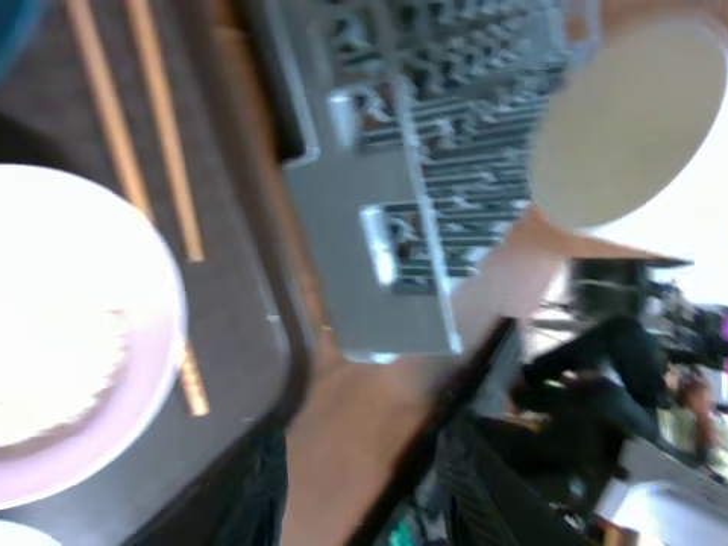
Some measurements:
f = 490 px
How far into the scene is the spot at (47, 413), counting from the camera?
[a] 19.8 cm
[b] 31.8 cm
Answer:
[a]
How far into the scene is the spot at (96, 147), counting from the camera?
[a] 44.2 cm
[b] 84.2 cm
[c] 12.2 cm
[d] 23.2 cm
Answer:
[d]
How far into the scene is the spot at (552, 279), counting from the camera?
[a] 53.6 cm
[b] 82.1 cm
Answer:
[b]
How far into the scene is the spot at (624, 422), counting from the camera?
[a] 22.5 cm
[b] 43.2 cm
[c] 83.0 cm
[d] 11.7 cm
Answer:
[b]
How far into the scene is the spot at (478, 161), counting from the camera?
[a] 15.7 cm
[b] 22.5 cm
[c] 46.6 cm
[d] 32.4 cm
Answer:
[c]
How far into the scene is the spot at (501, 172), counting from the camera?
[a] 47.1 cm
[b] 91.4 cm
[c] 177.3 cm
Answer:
[a]
